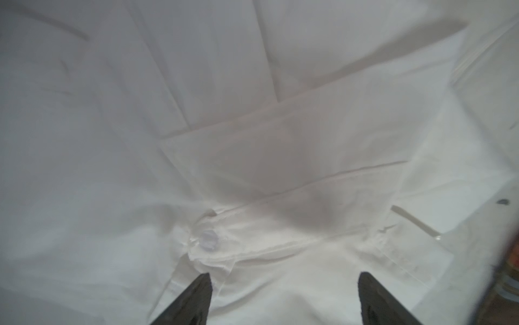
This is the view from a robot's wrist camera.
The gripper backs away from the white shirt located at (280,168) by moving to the left.
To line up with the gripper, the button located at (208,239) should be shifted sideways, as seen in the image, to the right.
